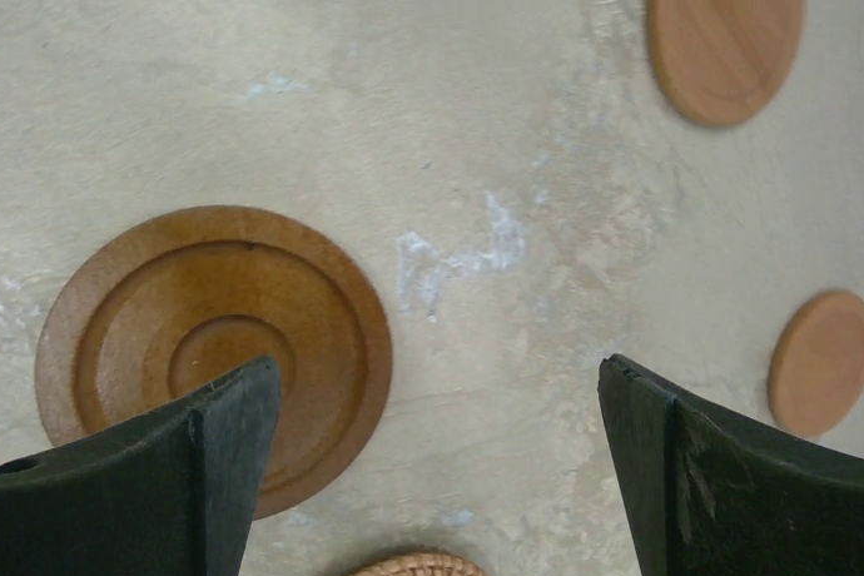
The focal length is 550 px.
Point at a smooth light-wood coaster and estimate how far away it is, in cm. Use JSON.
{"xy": [218, 287], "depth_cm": 17.5}
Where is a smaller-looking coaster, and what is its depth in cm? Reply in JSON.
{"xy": [827, 344], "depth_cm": 31.5}
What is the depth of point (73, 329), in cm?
16.1
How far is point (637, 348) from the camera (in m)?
0.263
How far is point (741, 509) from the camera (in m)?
0.079
